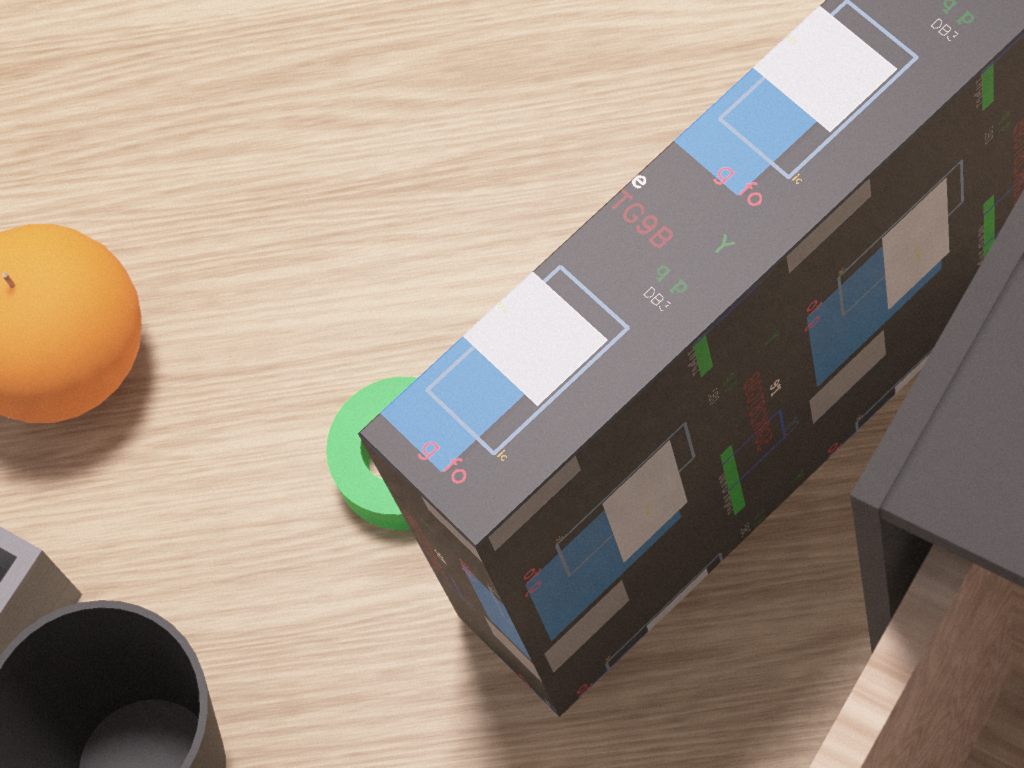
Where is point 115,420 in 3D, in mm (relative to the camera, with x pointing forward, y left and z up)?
(1231, 168, -15)

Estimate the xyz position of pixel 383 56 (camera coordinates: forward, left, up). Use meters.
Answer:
(1.279, 0.057, 0.144)

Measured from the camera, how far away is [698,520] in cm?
111.0

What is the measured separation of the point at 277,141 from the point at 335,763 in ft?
0.929

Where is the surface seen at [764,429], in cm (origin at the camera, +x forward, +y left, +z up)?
(109.4, -9.5, -1.7)

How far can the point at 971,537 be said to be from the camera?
495 mm

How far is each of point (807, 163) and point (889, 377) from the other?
0.596 feet

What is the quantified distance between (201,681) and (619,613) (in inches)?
6.37

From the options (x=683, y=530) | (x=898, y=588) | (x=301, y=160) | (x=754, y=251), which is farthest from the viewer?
(x=301, y=160)

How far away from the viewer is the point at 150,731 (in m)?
1.170

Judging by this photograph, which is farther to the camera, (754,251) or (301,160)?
(301,160)

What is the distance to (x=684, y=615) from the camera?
115.9 cm

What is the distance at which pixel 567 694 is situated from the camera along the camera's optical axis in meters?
1.138

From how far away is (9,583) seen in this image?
1.148 m

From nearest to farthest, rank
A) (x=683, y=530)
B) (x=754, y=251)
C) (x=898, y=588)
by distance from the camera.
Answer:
1. (x=898, y=588)
2. (x=754, y=251)
3. (x=683, y=530)

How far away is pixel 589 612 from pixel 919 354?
183 mm

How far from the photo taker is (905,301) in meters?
1.111

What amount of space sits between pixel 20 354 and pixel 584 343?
0.289 metres

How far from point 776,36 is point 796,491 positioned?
21.0cm

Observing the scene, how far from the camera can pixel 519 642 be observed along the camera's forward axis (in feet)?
3.503

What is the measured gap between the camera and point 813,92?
1.011 m

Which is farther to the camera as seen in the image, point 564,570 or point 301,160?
point 301,160

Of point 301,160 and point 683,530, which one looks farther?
point 301,160
